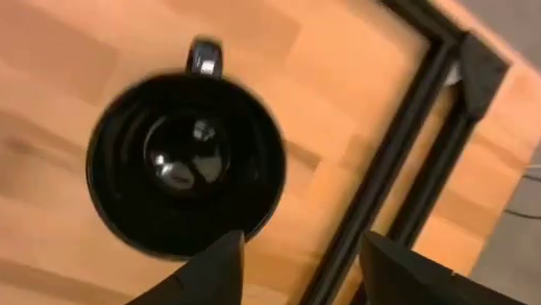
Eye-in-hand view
> Should the hand be moved left or right to match up with the cup seen at (187,165)?
Left
> Depth of the cup seen at (187,165) from the viewer (inches)?
9.6 in
